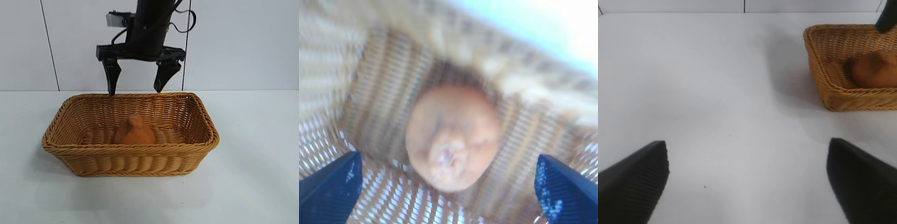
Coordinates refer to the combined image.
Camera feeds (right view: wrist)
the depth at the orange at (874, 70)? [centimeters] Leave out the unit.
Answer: 45.8
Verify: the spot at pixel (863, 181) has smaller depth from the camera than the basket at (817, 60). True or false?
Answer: true
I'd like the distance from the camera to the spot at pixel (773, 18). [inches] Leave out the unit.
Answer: 26.5
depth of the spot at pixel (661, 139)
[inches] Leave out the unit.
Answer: 16.2
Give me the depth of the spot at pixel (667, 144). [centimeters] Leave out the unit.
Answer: 40.7
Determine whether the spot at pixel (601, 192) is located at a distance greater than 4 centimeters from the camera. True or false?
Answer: true
